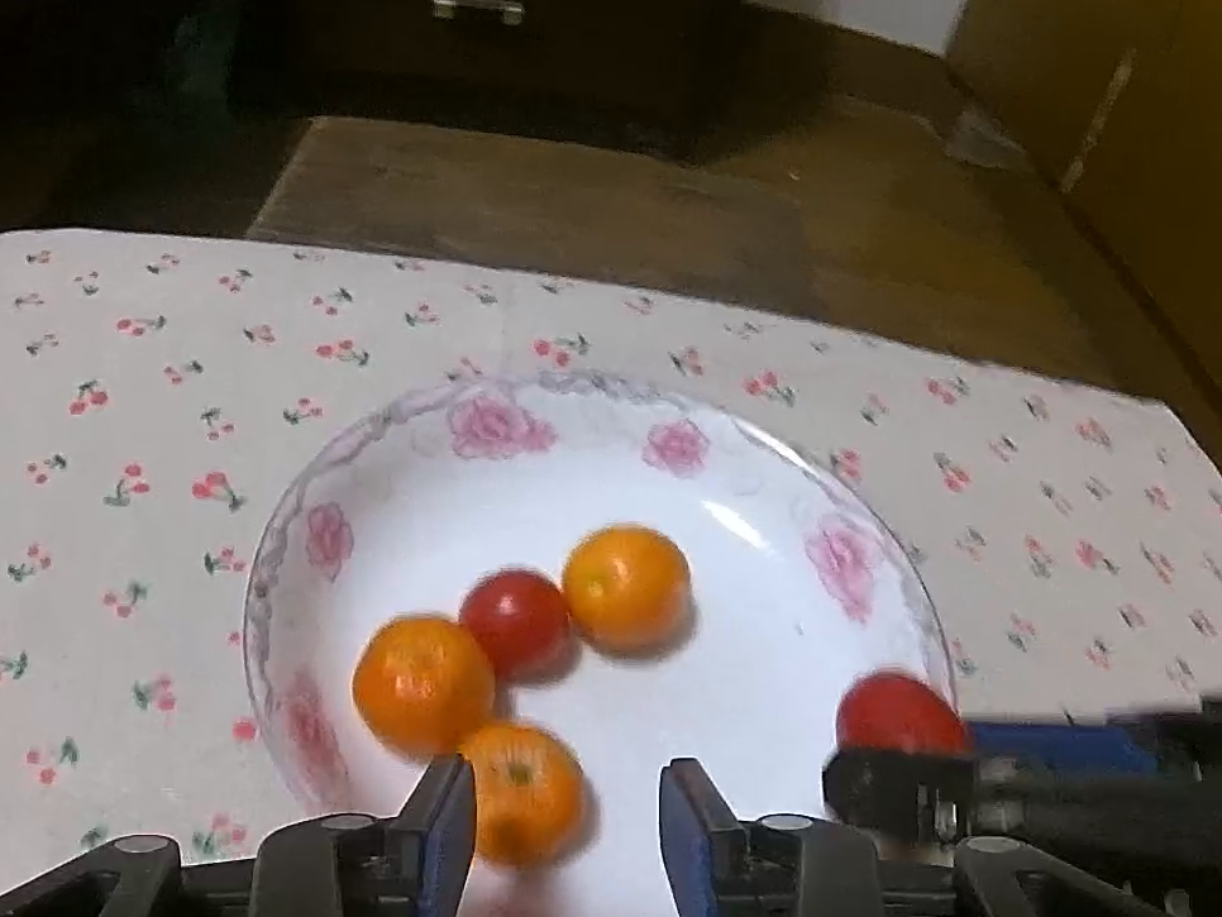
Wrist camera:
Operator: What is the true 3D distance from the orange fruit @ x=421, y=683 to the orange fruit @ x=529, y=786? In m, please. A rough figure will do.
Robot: around 0.03 m
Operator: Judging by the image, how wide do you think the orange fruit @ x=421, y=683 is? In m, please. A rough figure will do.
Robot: around 0.03 m
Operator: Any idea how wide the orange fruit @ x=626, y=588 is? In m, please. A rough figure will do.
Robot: around 0.03 m
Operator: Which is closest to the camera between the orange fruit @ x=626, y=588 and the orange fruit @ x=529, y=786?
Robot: the orange fruit @ x=529, y=786
